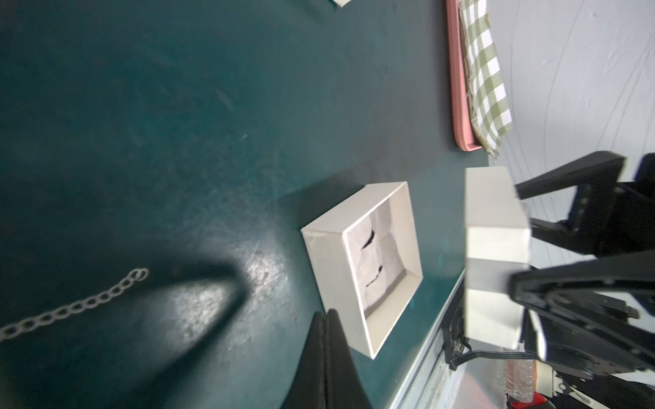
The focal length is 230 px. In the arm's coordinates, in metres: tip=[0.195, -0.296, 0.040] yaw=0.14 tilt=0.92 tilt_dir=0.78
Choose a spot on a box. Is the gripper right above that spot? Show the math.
Box: at (369, 294)
Going straight down, the gripper lands at: (279, 304)
Gap right in the image ≈ 0.072 m
Gap up in the image ≈ -0.013 m, after correcting for the viewing angle (in raw pixels, the point is above the landing spot)
Image right, in the arm's axes = (cos(yaw), sin(yaw)) = (cos(0.14), sin(0.14)) = (0.990, 0.140)
Image up, in the arm's axes = (-sin(yaw), cos(yaw)) = (-0.140, 0.990)
Move = gap right · image right + gap up · image up = 0.072 · (0.990, 0.140) + (-0.013) · (-0.140, 0.990) = (0.073, -0.003) m
New position = tip + move = (0.195, -0.296) + (0.073, -0.003) = (0.268, -0.299) m
Length of the move = √(0.073² + (-0.003)²) = 0.073 m
Lined up (within 0.02 m)? 0.073 ≥ 0.02, so no
